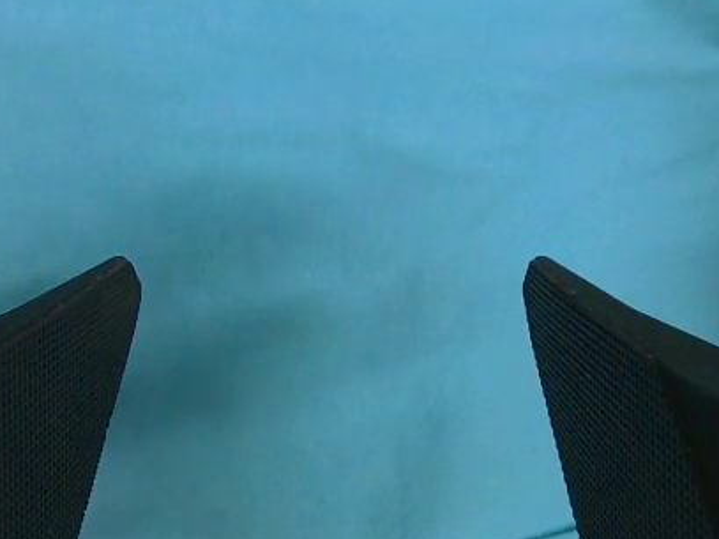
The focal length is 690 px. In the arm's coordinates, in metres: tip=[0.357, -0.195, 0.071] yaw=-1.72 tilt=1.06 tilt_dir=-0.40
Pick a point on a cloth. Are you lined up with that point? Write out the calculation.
Cloth: pixel (325, 91)
Where the gripper would land if it went straight down: (258, 275)
Offset right in the image ≈ 0.018 m
Offset up in the image ≈ 0.055 m
Image right, in the arm's axes = (cos(yaw), sin(yaw)) = (cos(-1.72), sin(-1.72)) = (-0.149, -0.989)
Image up, in the arm's axes = (-sin(yaw), cos(yaw)) = (0.989, -0.149)
Move = offset right × image right + offset up × image up = 0.018 × (-0.149, -0.989) + 0.055 × (0.989, -0.149) = (0.052, -0.026) m
New position = tip + move = (0.357, -0.195) + (0.052, -0.026) = (0.409, -0.221) m
Distance to move = √(0.052² + (-0.026)²) = 0.058 m
Lined up (within 0.02 m)? 0.058 ≥ 0.02, so no
